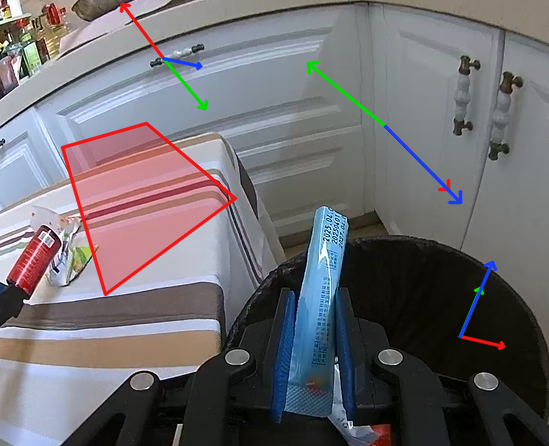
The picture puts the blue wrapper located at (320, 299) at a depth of 11.5 cm.
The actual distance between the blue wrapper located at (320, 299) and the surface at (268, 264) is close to 32.3 cm.
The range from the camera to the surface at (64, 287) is 22.9 cm.
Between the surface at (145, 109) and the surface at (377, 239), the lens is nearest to the surface at (377, 239).
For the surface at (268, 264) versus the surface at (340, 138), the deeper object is the surface at (340, 138).
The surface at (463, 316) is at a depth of 25.9 cm.
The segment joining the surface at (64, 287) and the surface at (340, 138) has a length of 69.1 cm.
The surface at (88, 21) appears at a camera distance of 64.0 cm.
